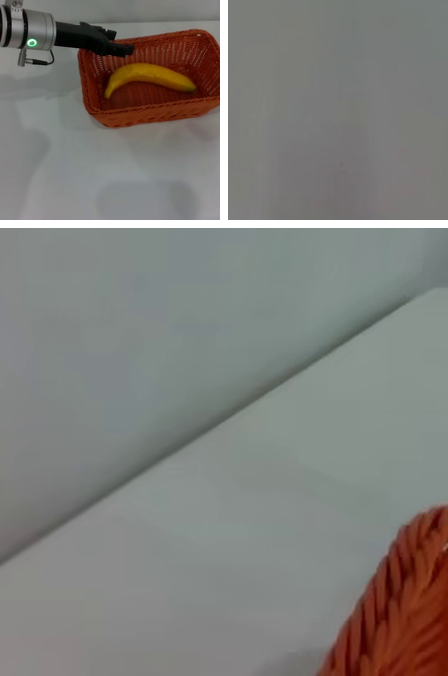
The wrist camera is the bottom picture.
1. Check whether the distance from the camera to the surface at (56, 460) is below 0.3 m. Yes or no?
no
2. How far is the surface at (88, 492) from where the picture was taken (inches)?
21.8 in
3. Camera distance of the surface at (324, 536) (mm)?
571 mm
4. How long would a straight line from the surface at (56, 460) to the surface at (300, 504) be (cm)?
13.2 cm
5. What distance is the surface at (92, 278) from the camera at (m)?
0.465 m
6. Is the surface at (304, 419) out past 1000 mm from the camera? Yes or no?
no
